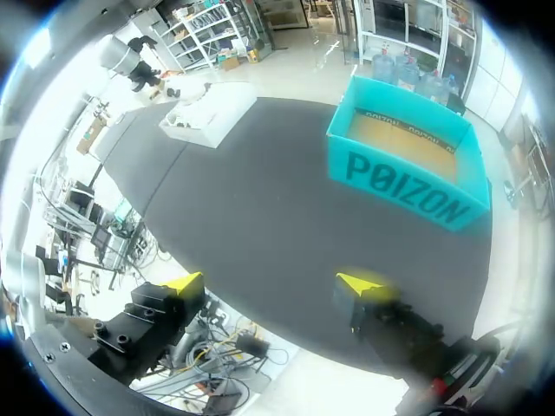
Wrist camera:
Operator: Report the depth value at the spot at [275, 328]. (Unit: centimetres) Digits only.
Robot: 35.7
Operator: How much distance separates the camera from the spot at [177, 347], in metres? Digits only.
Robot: 0.788
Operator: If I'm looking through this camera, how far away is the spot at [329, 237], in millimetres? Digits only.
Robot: 402
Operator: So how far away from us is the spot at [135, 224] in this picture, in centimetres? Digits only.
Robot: 158.8
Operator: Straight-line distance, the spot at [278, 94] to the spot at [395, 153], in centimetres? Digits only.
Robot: 199.1
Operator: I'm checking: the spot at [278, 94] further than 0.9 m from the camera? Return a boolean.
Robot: true
